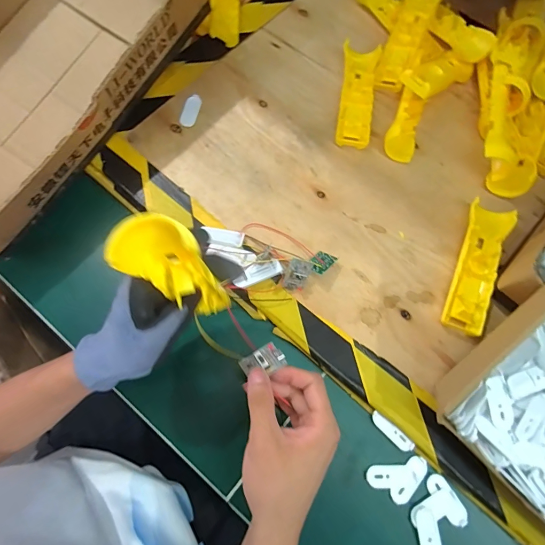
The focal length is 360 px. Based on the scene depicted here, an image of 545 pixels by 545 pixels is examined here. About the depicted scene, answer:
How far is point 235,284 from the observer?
39.4 centimetres

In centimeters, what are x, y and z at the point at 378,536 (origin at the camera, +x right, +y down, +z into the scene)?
(10.4, 25.9, 35.6)

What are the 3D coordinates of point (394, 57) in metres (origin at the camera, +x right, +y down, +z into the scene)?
(0.168, -0.297, 0.502)

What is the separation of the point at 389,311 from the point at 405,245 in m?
0.09

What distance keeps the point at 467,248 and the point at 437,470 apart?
0.24 metres

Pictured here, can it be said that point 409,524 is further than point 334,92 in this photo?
No

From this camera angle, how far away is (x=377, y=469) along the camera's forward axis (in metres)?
0.37

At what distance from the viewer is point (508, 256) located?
0.44 meters

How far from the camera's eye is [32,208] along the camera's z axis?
400 mm

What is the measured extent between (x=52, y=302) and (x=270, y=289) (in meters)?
0.25

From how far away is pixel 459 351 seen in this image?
0.39m

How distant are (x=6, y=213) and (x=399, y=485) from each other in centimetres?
48.4

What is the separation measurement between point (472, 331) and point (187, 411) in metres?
0.32

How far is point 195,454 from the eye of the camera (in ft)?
1.23

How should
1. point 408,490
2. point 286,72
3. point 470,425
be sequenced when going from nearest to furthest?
point 470,425 → point 408,490 → point 286,72

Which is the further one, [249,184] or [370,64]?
[370,64]

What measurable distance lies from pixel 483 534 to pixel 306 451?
0.22 meters

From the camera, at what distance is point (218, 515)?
441 millimetres

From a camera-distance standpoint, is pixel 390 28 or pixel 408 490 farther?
pixel 390 28

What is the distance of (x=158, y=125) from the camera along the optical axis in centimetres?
47.4

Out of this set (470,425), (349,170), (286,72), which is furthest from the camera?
(286,72)

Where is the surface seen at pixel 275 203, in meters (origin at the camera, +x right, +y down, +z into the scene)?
(0.004, -0.085, 0.449)

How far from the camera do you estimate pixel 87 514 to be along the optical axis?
35.0 cm
